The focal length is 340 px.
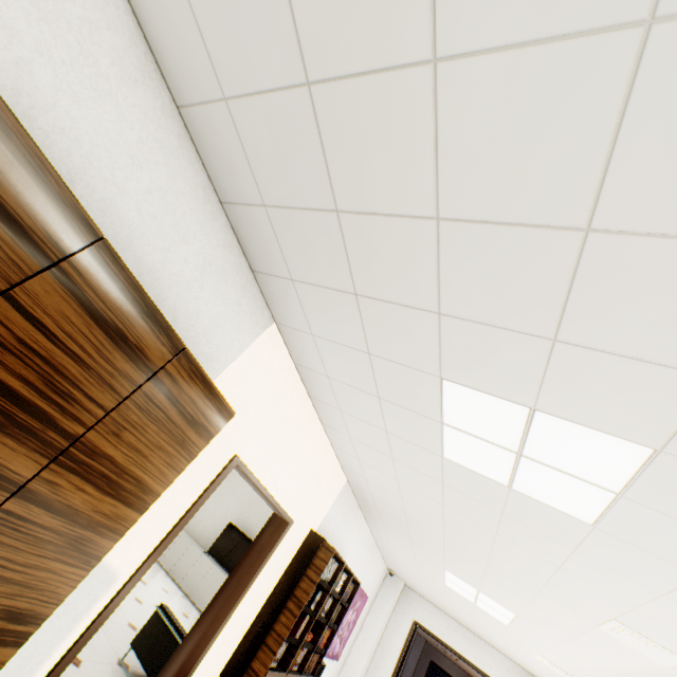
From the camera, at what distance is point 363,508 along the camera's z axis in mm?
5375

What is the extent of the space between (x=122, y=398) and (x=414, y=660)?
814 inches

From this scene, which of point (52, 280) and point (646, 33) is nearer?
point (646, 33)

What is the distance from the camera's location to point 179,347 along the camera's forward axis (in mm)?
1662

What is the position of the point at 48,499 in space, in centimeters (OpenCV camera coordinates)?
(-117, 65, 137)

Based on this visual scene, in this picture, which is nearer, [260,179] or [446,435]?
[260,179]

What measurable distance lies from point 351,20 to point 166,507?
9.31 feet

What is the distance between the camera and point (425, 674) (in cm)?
1563

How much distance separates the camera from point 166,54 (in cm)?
157

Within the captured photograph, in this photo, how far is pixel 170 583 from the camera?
7.71 meters

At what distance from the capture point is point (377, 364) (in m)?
2.33

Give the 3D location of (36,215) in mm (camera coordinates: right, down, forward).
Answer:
(-997, -407, 1117)

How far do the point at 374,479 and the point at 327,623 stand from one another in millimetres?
2221

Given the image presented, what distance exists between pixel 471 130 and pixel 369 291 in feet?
3.02

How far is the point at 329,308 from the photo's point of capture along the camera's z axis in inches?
86.5

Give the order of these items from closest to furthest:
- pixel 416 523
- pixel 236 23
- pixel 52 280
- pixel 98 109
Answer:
pixel 52 280 < pixel 236 23 < pixel 98 109 < pixel 416 523

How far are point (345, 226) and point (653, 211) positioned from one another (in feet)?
3.68

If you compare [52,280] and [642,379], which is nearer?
[52,280]

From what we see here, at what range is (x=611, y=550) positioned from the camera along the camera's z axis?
2230 mm

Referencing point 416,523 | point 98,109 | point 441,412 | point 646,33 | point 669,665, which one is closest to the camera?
point 646,33

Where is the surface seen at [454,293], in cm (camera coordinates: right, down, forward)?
(53, -21, 155)

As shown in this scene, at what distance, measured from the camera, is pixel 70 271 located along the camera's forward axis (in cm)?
123

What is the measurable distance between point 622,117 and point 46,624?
134 inches
